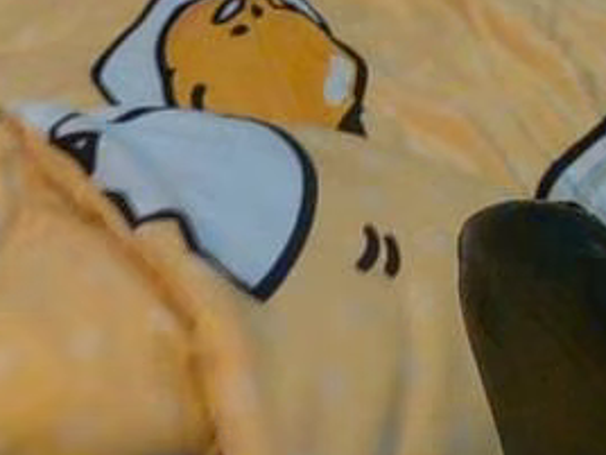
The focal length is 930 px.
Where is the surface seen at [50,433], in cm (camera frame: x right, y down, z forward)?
(-7.4, 6.1, 26.9)

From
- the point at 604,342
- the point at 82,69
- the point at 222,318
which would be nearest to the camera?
the point at 604,342

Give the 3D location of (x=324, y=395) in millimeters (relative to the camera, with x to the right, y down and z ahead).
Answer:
(5, 49, 281)

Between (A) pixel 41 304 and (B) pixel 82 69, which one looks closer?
(A) pixel 41 304

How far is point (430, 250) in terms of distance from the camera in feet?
1.11

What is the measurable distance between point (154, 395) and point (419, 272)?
104 mm

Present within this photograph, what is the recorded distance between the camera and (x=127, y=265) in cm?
29.7

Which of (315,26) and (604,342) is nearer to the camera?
(604,342)

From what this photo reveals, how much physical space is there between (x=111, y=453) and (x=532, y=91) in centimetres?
30.1

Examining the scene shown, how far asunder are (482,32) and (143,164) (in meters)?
0.26

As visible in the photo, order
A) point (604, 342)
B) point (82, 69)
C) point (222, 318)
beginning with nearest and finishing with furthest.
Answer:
point (604, 342), point (222, 318), point (82, 69)

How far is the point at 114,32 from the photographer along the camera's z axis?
1.526 feet

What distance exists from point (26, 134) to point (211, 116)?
0.08m

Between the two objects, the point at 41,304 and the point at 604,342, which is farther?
the point at 41,304

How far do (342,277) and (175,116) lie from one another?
0.10 m

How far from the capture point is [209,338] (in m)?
0.28

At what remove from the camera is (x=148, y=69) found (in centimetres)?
43.6

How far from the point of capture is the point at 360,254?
323 millimetres

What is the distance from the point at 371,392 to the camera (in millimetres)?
290

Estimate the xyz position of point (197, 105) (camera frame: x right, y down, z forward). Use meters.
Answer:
(-0.047, -0.055, 0.411)

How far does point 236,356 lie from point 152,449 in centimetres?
3.8

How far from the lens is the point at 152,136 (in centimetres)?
35.0

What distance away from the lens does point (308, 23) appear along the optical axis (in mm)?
491
